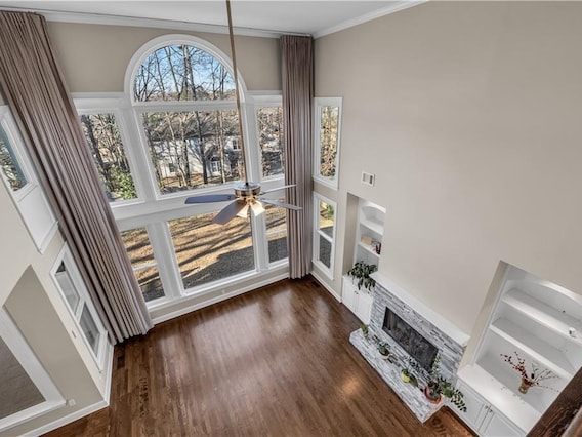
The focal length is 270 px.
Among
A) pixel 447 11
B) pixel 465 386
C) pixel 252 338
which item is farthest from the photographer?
pixel 252 338

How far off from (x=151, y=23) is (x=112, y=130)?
5.12ft

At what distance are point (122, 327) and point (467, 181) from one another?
5.62 m

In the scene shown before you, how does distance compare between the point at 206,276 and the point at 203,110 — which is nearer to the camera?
the point at 203,110

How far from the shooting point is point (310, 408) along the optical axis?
3764mm

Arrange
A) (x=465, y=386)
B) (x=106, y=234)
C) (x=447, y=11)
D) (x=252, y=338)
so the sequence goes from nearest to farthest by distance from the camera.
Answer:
(x=447, y=11) < (x=465, y=386) < (x=106, y=234) < (x=252, y=338)

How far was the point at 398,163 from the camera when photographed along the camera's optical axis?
3612 mm

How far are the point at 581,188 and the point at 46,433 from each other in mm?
6501

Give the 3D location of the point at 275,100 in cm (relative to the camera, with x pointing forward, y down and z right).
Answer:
(480, -210, -28)

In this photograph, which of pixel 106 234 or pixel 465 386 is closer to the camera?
pixel 465 386

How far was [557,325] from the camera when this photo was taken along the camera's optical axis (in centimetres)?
268

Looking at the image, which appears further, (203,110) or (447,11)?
(203,110)

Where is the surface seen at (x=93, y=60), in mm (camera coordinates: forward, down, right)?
(3513, -2035, -2529)

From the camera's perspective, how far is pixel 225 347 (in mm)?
4747

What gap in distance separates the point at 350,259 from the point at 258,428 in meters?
3.04

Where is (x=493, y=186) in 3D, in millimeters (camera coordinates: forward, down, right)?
(2652, -322, 2008)

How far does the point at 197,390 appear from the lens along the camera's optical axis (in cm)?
406

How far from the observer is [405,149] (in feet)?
11.4

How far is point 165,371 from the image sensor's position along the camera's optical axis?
435cm

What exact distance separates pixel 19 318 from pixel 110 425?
1879 mm

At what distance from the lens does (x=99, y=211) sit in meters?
3.88

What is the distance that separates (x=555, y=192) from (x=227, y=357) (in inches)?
187

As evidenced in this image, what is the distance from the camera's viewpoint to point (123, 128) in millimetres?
3977
